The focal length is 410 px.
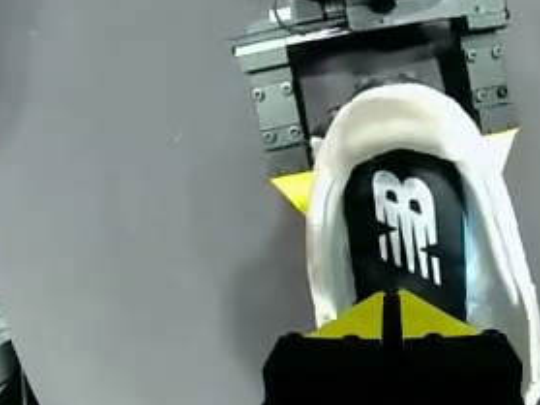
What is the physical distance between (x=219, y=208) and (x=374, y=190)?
0.349 feet

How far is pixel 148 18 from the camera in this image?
0.27 metres

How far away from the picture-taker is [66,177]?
0.29 meters

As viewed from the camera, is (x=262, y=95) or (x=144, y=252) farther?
(x=144, y=252)

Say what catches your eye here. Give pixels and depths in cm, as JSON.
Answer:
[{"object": "insole", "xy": [411, 223], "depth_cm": 18.8}]

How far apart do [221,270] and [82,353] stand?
0.536 ft

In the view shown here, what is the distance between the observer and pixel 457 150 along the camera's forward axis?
0.13 m

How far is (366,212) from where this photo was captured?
195mm

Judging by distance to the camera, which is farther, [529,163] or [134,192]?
[134,192]

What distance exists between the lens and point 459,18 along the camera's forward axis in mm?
160

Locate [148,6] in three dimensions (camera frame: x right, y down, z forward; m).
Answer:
(-0.098, -0.135, 0.269)

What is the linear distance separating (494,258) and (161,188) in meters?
0.21

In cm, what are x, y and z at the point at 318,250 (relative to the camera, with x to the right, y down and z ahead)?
(1.8, 1.9, 16.1)

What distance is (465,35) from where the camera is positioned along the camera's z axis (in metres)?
0.17

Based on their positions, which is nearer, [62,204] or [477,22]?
[477,22]

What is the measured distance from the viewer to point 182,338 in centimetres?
27.5

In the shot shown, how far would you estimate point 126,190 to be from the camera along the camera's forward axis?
0.28 metres

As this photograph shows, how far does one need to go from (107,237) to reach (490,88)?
0.875 ft
